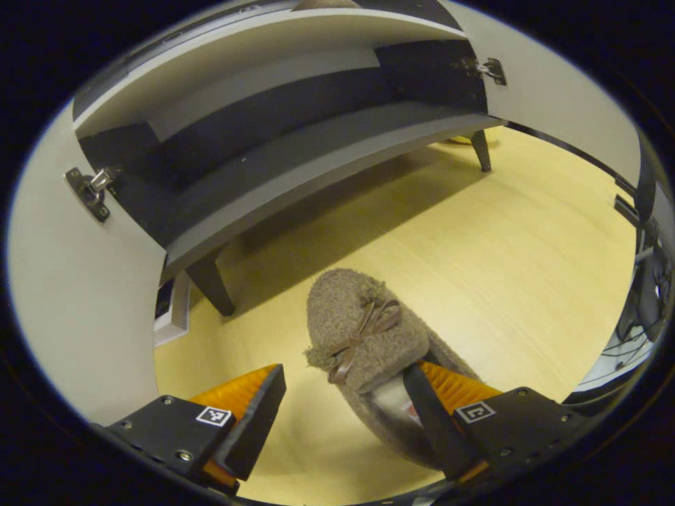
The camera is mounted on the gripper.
<question>At which pixel can you see the shoe cabinet, and how far away, in metres? (Use 'None' if it's out of view.)</question>
<answer>x=307, y=161, 0.188 meters</answer>
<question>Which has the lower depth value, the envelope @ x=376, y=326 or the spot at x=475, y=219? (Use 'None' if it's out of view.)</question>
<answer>None</answer>
<question>camera distance: the spot at x=181, y=167 less than the spot at x=208, y=212? Return a boolean.</question>
<answer>False</answer>
